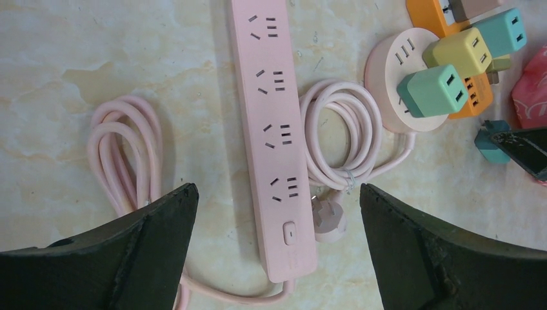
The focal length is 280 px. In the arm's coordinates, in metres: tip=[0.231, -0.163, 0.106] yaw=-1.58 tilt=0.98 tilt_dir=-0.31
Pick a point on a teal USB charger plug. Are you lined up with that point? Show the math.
Teal USB charger plug: at (431, 90)
Spot straight below the gripper: (232, 182)
Offset right in the picture ≈ 0.160 m
Offset up in the picture ≈ 0.081 m
Picture right, in the arm's axes = (cos(yaw), sin(yaw)) = (cos(-1.58), sin(-1.58)) = (-0.009, -1.000)
Picture up, in the arm's axes = (-sin(yaw), cos(yaw)) = (1.000, -0.009)
Move = offset right × picture right + offset up × picture up = 0.160 × (-0.009, -1.000) + 0.081 × (1.000, -0.009) = (0.080, -0.161) m
Target = tip + move = (0.231, -0.163) + (0.080, -0.161) = (0.311, -0.324) m
Length of the move = √(0.080² + (-0.161)²) = 0.180 m
Lined up (within 0.02 m)? 0.180 ≥ 0.02, so no
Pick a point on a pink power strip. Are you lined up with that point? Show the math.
Pink power strip: at (260, 35)
Spot straight below the gripper: (232, 182)
Offset right in the picture ≈ 0.011 m
Offset up in the picture ≈ 0.114 m
Picture right, in the arm's axes = (cos(yaw), sin(yaw)) = (cos(-1.58), sin(-1.58)) = (-0.009, -1.000)
Picture up, in the arm's axes = (-sin(yaw), cos(yaw)) = (1.000, -0.009)
Move = offset right × picture right + offset up × picture up = 0.011 × (-0.009, -1.000) + 0.114 × (1.000, -0.009) = (0.114, -0.012) m
Target = tip + move = (0.231, -0.163) + (0.114, -0.012) = (0.345, -0.175) m
Length of the move = √(0.114² + (-0.012)²) = 0.115 m
Lined up (within 0.02 m)? 0.115 ≥ 0.02, so no
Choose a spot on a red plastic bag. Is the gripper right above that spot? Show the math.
Red plastic bag: at (529, 93)
Spot straight below the gripper: (232, 182)
Offset right in the picture ≈ 0.407 m
Offset up in the picture ≈ 0.116 m
Picture right, in the arm's axes = (cos(yaw), sin(yaw)) = (cos(-1.58), sin(-1.58)) = (-0.009, -1.000)
Picture up, in the arm's axes = (-sin(yaw), cos(yaw)) = (1.000, -0.009)
Move = offset right × picture right + offset up × picture up = 0.407 × (-0.009, -1.000) + 0.116 × (1.000, -0.009) = (0.112, -0.408) m
Target = tip + move = (0.231, -0.163) + (0.112, -0.408) = (0.343, -0.571) m
Length of the move = √(0.112² + (-0.408)²) = 0.423 m
Lined up (within 0.02 m)? 0.423 ≥ 0.02, so no
